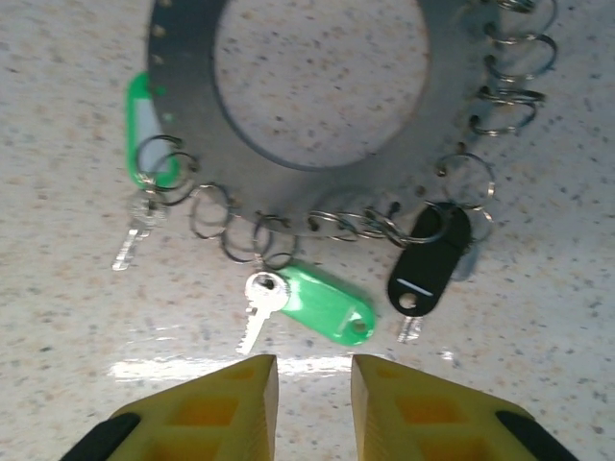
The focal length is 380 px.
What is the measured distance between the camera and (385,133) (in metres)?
0.151

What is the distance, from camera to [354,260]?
159 millimetres

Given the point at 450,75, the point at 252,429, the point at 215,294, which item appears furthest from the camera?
the point at 215,294

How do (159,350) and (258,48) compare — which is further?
(159,350)

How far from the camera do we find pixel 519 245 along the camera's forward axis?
15.3cm

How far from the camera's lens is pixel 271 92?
0.152m

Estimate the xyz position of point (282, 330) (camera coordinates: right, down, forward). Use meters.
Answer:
(-0.011, 0.042, 0.165)

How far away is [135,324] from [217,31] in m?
0.131

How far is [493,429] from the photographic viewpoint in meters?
0.058

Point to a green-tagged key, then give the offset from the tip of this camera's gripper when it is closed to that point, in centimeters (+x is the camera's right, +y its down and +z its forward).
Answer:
[331,302], offset (0.8, -0.6, 6.5)

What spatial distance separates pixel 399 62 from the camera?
0.147m

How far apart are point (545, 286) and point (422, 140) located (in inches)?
3.12

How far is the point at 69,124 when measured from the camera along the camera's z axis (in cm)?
16.1

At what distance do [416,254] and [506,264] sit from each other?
39 millimetres

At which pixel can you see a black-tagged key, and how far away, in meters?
[429, 264], 0.151 meters

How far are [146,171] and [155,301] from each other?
5.7 centimetres

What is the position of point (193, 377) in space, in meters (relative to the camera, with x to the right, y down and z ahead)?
(-0.053, 0.066, 0.172)

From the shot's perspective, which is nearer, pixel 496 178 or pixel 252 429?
pixel 252 429

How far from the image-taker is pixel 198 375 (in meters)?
0.171
